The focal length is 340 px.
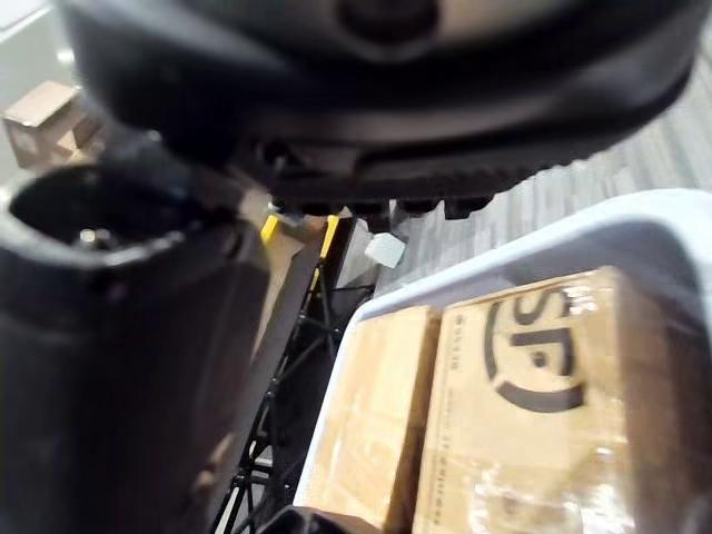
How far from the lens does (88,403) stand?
44 millimetres

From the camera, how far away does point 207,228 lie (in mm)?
54

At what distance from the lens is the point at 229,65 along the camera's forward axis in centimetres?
4.5

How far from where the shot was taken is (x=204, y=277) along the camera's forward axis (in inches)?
2.08

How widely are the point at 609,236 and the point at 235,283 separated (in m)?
0.205

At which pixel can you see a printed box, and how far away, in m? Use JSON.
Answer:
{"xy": [534, 367], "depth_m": 0.165}

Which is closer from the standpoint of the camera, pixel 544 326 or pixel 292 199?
pixel 292 199

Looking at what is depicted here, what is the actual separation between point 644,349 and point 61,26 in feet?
0.631

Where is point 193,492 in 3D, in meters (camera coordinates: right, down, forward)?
(-0.031, 0.040, 0.061)

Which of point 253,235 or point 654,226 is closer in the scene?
point 253,235

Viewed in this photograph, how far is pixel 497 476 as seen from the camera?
0.160 meters

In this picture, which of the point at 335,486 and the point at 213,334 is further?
the point at 335,486

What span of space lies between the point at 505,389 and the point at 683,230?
0.371ft

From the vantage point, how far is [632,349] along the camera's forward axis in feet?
0.448

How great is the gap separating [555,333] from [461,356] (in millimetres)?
61

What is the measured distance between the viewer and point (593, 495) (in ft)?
0.413

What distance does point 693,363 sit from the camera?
137 millimetres

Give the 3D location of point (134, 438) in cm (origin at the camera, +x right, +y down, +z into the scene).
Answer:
(-3.3, 2.4, 4.9)
